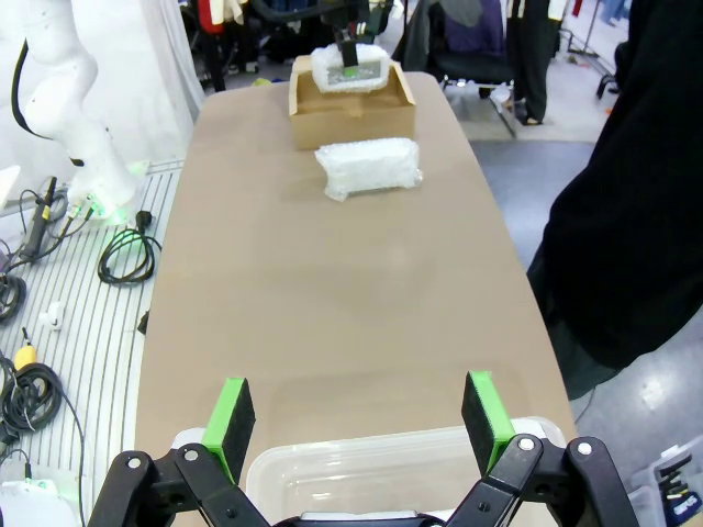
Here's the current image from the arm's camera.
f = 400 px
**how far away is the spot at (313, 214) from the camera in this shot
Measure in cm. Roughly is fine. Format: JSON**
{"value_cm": 68}

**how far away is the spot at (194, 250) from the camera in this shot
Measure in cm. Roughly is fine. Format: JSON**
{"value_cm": 64}

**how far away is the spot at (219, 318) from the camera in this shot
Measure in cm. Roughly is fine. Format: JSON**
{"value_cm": 57}

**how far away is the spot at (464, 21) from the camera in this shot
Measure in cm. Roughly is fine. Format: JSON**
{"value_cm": 201}

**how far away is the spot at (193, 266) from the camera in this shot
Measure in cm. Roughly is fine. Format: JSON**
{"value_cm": 62}

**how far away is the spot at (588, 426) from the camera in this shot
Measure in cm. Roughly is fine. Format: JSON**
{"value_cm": 129}

